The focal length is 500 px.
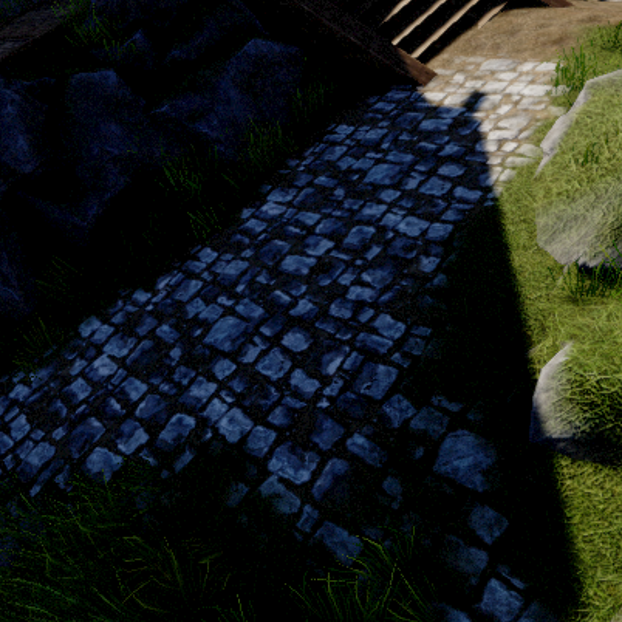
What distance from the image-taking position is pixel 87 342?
582 cm

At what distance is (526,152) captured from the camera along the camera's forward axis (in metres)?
5.57

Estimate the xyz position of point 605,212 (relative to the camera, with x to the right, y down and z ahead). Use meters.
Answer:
(2.50, -0.81, 4.18)

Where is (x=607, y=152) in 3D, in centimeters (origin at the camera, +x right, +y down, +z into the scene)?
(272, -143, 459)

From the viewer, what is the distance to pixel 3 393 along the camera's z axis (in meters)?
5.68

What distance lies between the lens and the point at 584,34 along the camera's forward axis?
7.48 metres

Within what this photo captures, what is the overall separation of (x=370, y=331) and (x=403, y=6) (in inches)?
252

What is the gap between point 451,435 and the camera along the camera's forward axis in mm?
3500

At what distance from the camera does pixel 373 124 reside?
282 inches

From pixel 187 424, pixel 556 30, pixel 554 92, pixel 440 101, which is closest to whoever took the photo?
pixel 187 424

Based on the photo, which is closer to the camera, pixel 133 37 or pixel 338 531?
pixel 338 531

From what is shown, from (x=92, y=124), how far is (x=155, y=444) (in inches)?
173

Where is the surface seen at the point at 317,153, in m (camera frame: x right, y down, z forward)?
(0.12, -2.10, 7.10)

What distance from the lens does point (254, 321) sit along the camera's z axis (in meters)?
5.10

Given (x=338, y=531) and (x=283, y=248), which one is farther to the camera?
(x=283, y=248)

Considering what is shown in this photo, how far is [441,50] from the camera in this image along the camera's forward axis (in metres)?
8.16

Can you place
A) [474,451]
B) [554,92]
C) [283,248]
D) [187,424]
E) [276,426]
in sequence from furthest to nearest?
[554,92] → [283,248] → [187,424] → [276,426] → [474,451]

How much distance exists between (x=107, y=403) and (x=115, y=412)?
190mm

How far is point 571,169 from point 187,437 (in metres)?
4.39

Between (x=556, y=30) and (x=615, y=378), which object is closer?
(x=615, y=378)

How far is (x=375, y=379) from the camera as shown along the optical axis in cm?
410

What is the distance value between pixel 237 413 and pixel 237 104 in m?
4.67

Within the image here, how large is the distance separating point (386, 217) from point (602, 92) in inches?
103
